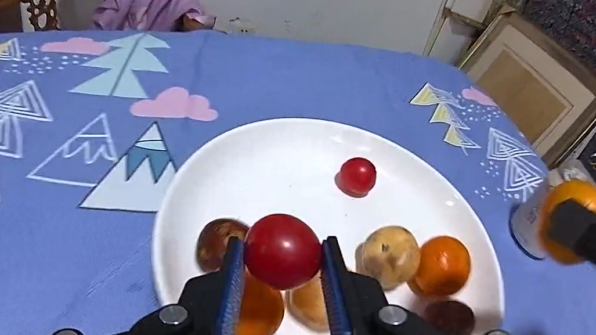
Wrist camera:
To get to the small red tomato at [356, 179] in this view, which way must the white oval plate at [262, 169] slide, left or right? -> right
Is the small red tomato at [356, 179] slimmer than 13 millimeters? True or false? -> False
